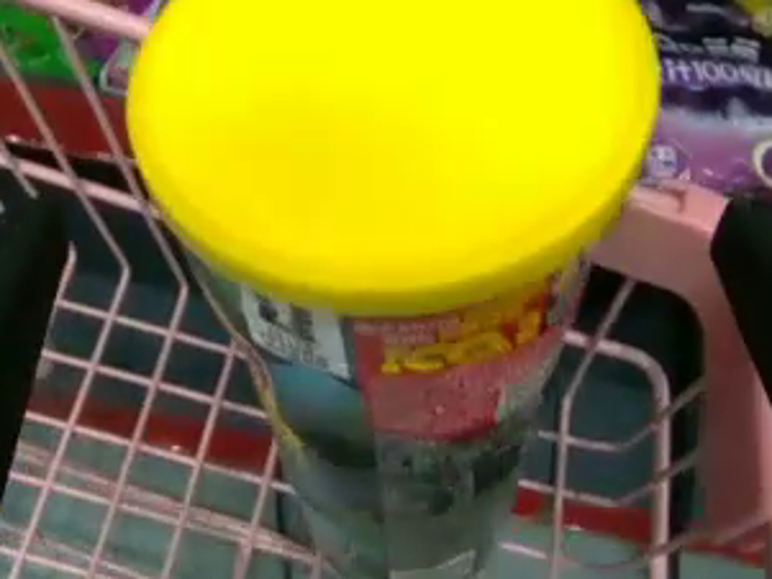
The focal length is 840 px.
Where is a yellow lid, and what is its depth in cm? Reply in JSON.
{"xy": [393, 88], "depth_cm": 10.2}
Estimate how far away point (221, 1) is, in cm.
11.0
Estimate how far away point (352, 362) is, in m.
0.109
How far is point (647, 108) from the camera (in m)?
0.100
